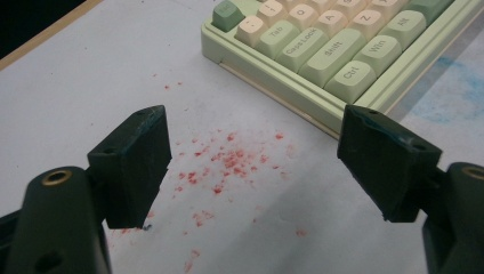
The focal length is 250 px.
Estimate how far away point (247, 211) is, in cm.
13.7
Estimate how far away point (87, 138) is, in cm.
20.2
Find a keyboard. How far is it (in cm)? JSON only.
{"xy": [328, 54], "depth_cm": 14.1}
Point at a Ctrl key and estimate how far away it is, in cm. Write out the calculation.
Position in the image: (353, 79)
Opposite edges: (337, 96), (368, 65)
Apparent size = √((368 - 337)² + (96 - 65)²) = 44 px
Physical size ≈ 2.2 cm
Distance from the camera = focal length · physical size / apparent size = 250 · 2.2 / 44 = 12.5 cm
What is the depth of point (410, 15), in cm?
14.0
